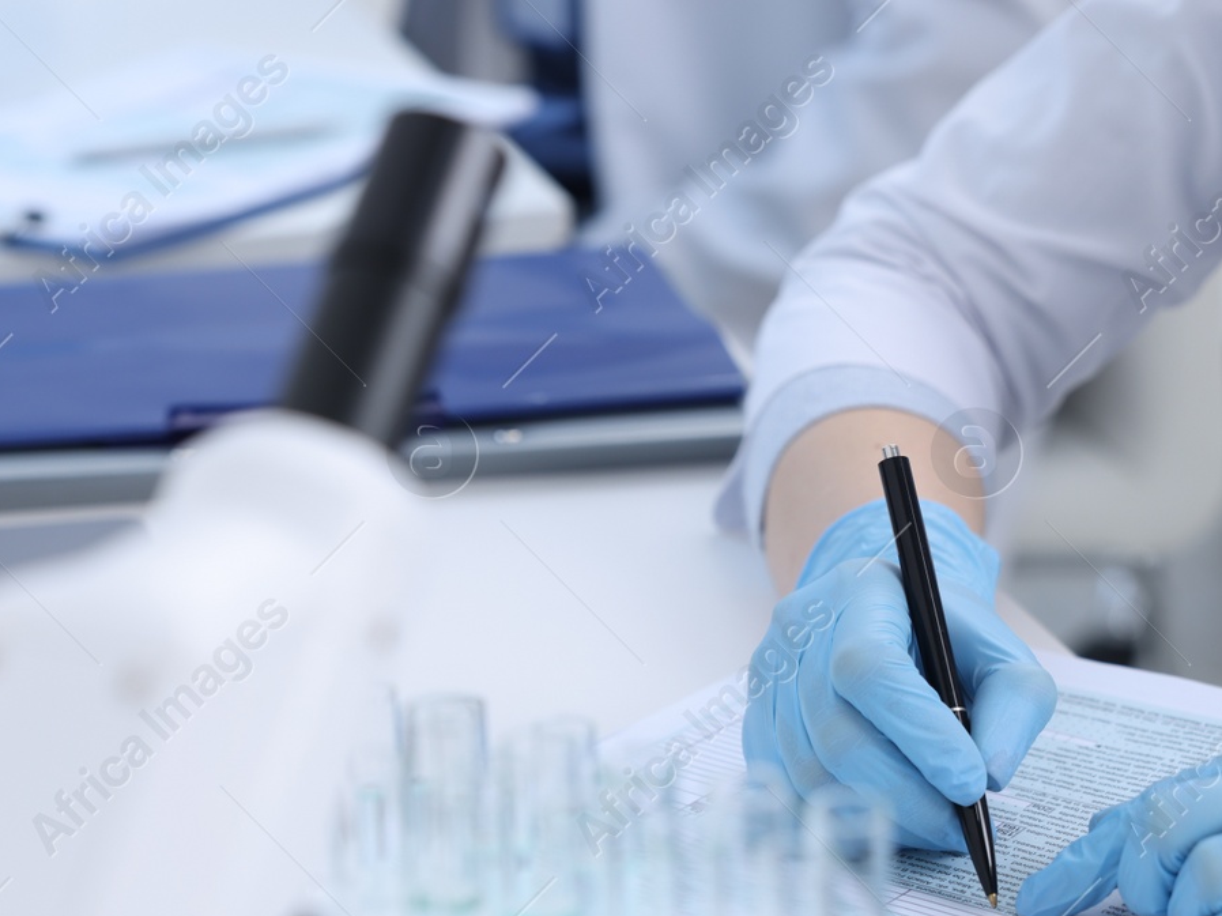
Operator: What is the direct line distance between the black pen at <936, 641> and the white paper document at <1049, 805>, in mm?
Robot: 63 mm.
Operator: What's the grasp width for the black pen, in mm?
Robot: 10 mm.
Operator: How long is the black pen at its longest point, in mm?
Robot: 149 mm.
